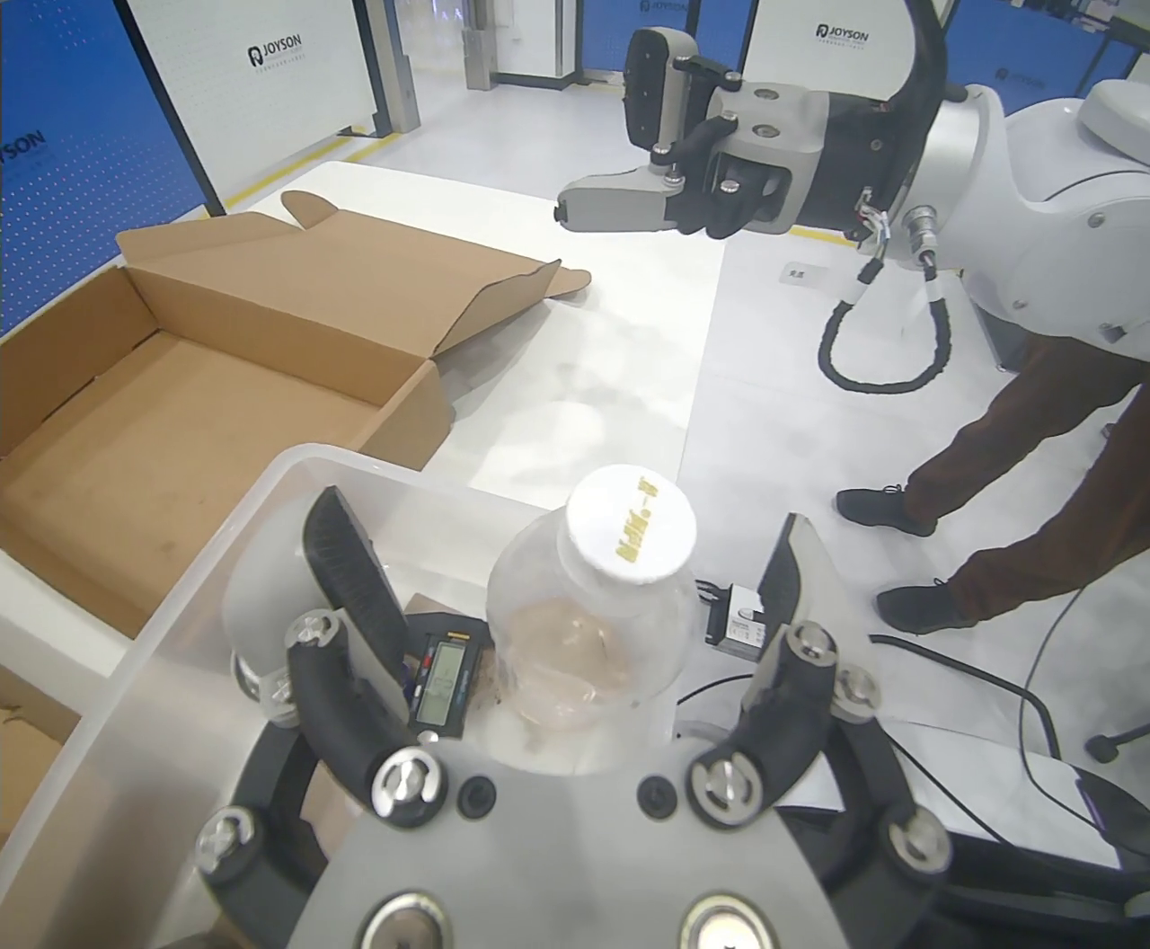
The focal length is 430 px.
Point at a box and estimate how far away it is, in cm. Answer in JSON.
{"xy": [241, 337], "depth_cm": 35.0}
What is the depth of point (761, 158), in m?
0.18
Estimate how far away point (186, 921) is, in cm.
17.1
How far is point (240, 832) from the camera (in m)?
0.06
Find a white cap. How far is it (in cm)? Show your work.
Pixel: (632, 525)
Opposite edges: (571, 494), (690, 553)
Size in the image = √((690 - 571)² + (553 - 494)²) = 133 px
Real size ≈ 2.8 cm
Distance from the camera = focal length · real size / size in the image = 430 · 2.8 / 133 = 9.1 cm
